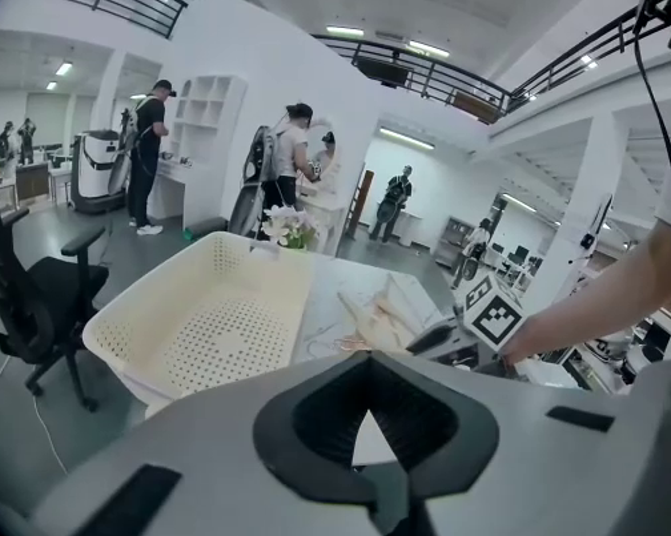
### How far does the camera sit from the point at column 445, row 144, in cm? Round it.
Looks like 342 centimeters.

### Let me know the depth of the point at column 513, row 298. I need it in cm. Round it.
About 20 centimeters.

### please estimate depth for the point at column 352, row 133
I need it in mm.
1865 millimeters.

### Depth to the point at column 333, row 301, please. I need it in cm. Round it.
The point at column 333, row 301 sits about 60 centimeters away.

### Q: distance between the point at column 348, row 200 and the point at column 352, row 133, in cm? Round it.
It comes to 73 centimeters.

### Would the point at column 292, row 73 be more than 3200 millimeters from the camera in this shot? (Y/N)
N.

